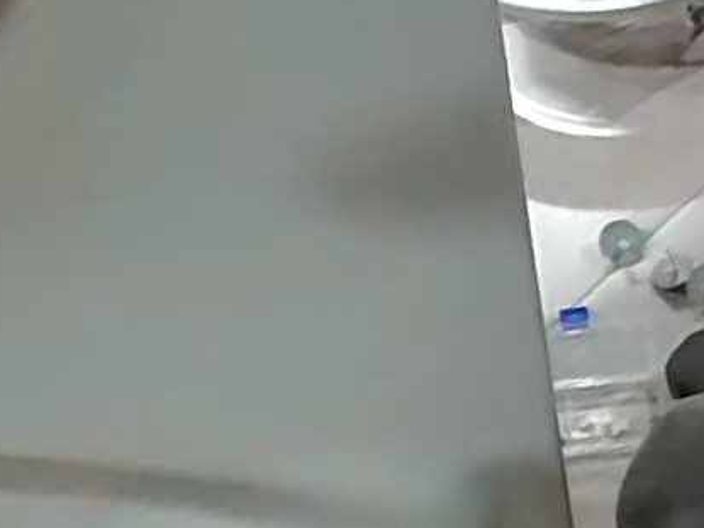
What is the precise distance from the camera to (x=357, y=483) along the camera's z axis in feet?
0.665

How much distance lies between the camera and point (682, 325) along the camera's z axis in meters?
1.011

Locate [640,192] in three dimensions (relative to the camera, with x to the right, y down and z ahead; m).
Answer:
(0.273, -0.067, 1.100)

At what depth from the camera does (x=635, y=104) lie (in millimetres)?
1192

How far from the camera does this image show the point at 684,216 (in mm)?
1069

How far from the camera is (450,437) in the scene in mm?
215

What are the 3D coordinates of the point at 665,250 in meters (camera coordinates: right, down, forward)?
(0.284, -0.012, 1.049)

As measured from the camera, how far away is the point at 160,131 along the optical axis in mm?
144

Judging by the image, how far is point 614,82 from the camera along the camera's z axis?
1.219 meters

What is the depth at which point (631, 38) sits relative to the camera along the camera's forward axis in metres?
1.253

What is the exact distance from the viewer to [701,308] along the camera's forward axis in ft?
3.312
